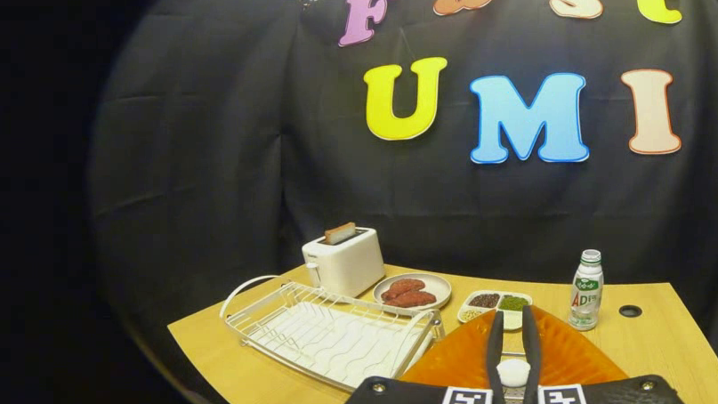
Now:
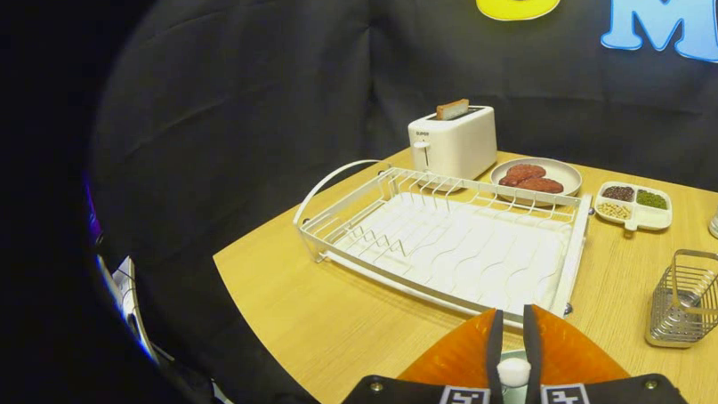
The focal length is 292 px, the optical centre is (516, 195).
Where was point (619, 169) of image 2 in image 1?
[492, 276]
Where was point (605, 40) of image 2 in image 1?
[474, 156]
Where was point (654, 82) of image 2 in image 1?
[521, 191]
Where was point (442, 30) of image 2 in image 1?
[339, 146]
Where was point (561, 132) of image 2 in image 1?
[441, 243]
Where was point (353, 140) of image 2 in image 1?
[268, 245]
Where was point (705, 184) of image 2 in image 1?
hidden
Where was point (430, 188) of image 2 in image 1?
[321, 299]
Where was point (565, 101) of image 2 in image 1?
[441, 215]
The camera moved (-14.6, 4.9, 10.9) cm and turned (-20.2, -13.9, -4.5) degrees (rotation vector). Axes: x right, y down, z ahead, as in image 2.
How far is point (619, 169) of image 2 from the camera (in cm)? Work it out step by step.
Match in image 1: (492, 276)
Lens distortion: too large to triangulate
Estimated depth ≈ 82.2 cm
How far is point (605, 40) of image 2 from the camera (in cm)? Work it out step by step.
Match in image 1: (474, 156)
Lens distortion: too large to triangulate
Estimated depth ≈ 65.2 cm
